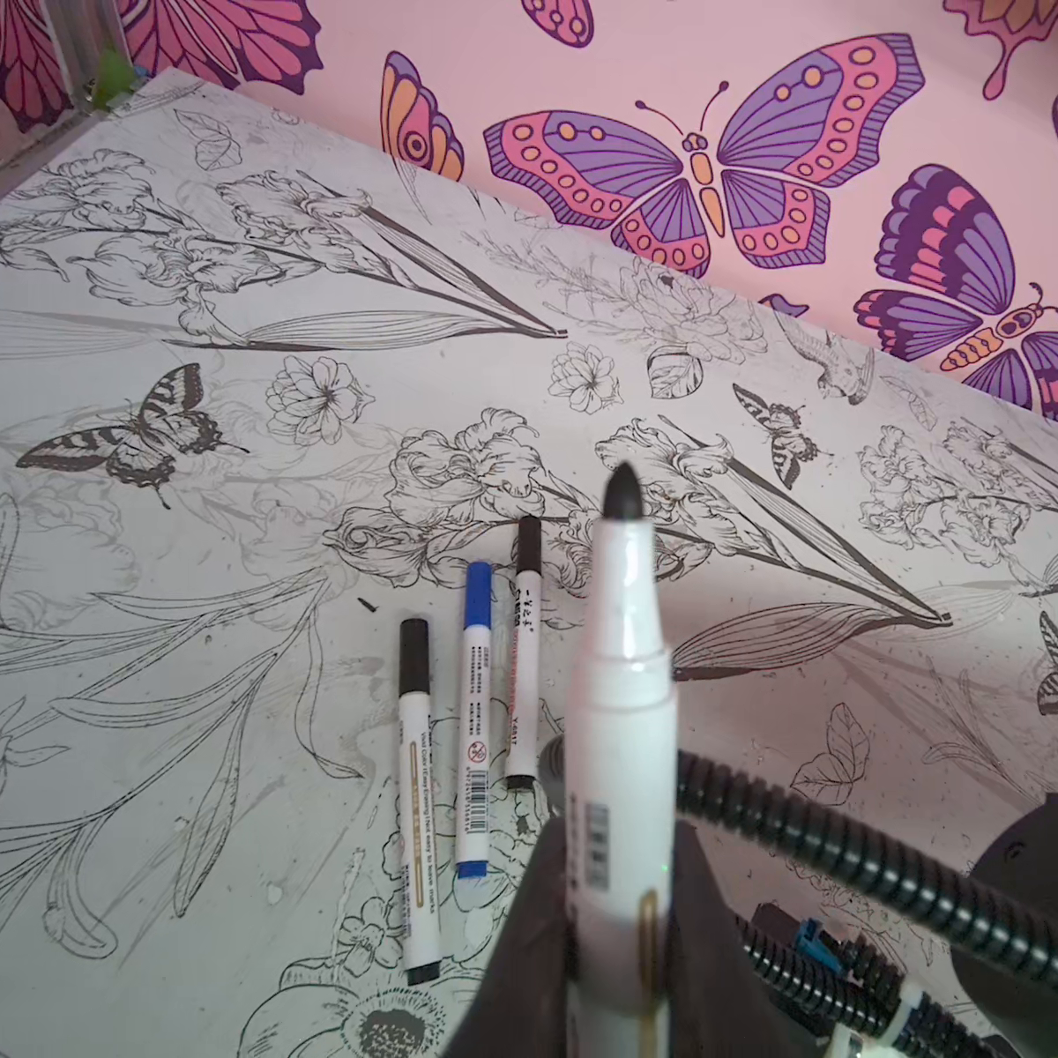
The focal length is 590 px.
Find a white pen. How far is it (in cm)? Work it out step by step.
Position in the image: (622, 707)
Endpoints: (565, 760), (675, 761)
Size in the image = √((675 − 565)² + (761 − 760)²) = 110 px
Physical size ≈ 1.3 cm
Depth = focal length × physical size ÷ size in the image = 590 × 1.3 ÷ 110 = 7.0 cm
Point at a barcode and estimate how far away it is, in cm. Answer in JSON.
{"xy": [592, 809], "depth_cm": 6.8}
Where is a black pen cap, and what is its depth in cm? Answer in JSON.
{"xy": [528, 548], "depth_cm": 33.2}
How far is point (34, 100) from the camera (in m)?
0.434
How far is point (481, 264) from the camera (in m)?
0.459
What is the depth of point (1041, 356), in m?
0.593
